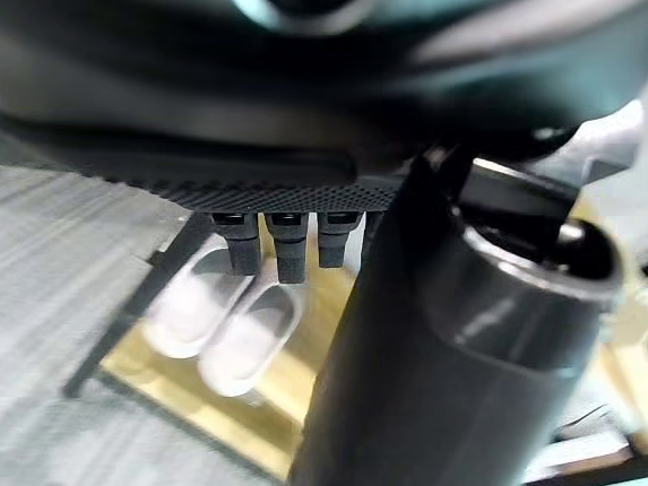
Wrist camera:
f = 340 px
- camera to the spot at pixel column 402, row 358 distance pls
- Approx. 62 millimetres.
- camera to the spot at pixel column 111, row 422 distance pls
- Approx. 550 millimetres.
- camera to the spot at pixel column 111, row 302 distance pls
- Approx. 638 millimetres.
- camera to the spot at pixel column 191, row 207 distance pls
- Approx. 92 millimetres.
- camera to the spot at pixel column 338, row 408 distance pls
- Approx. 74 millimetres.
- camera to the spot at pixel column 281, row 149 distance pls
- Approx. 61 millimetres.
